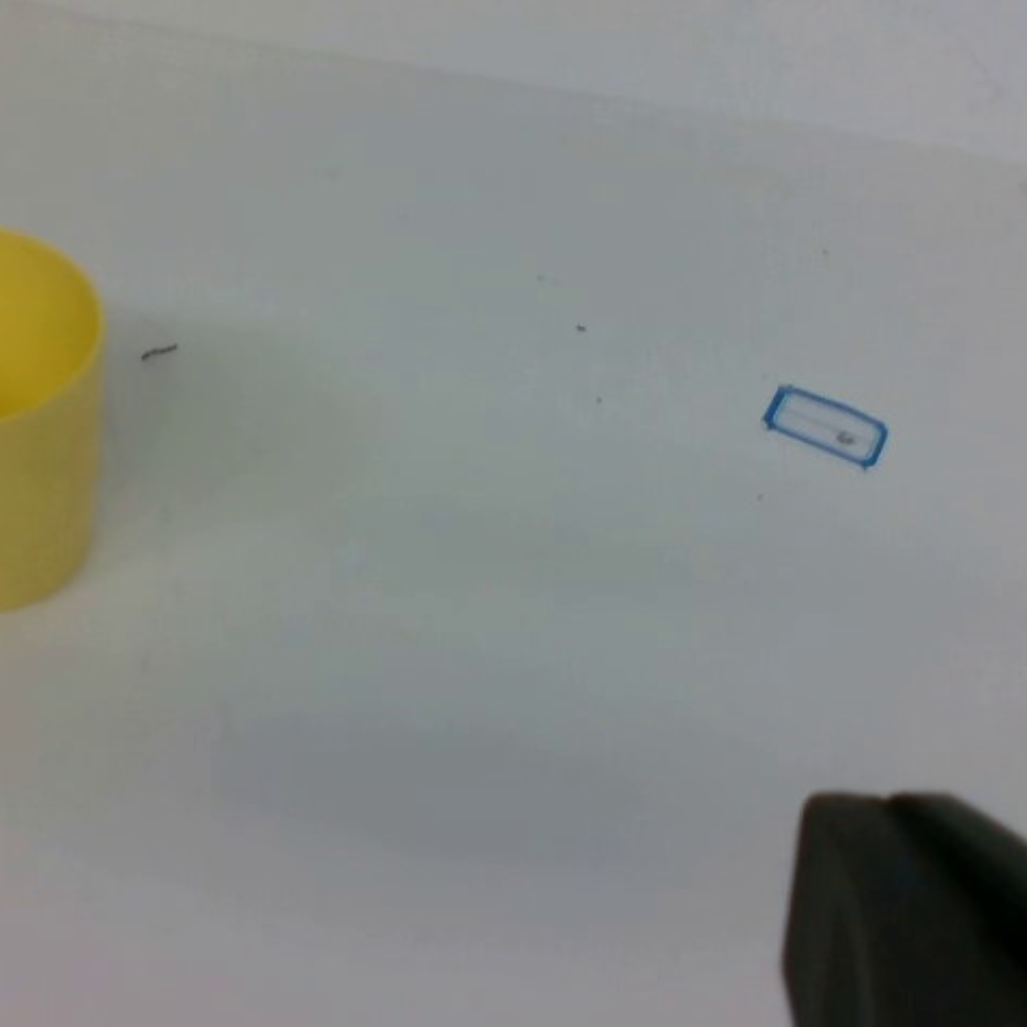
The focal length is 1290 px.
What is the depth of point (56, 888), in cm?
31.6
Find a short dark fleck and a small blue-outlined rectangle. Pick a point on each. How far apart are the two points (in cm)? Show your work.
Short dark fleck: at (162, 351), depth ~ 44.4 cm
Small blue-outlined rectangle: at (826, 424), depth ~ 45.8 cm
Difference across the image ~ 23.2 cm
Depth difference = 45.8 - 44.4 = 1.4 cm
Straight-line distance = sqrt(difference across the image**2 + depth difference**2) = sqrt(23.2**2 + 1.4**2) = 23.2 cm
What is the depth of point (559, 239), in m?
0.516
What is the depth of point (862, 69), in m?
0.570
